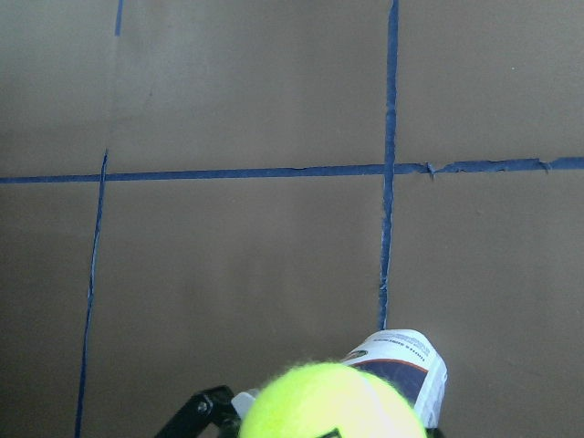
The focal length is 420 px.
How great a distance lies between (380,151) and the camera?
1.346 ft

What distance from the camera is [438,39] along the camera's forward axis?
1.295 feet

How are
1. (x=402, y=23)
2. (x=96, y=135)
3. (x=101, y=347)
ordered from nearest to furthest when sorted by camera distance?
(x=402, y=23), (x=101, y=347), (x=96, y=135)

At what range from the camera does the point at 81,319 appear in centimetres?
57.7

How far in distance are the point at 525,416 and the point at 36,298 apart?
639mm

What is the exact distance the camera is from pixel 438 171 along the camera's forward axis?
384 mm

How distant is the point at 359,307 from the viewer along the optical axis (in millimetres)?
404

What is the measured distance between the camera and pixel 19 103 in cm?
69.3

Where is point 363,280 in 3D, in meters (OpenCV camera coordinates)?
(0.069, 0.061, 0.405)

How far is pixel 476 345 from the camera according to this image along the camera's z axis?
35.5 cm

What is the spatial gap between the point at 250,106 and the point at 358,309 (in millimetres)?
256

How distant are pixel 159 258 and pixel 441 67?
0.383 metres

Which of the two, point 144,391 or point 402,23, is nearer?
point 402,23

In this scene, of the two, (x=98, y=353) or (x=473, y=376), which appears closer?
(x=473, y=376)

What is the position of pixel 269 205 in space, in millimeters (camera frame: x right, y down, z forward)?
(-25, -13, 461)

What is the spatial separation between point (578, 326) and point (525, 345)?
41mm

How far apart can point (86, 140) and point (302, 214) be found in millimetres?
368

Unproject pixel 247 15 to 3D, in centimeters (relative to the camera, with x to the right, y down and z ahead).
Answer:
(-5.3, -24.0, 49.9)

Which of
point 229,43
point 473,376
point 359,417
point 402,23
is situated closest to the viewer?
point 359,417

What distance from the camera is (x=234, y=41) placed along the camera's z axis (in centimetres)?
50.4

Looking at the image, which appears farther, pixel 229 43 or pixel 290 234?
pixel 229 43

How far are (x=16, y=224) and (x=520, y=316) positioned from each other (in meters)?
0.704

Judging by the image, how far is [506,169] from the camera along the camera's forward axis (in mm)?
358
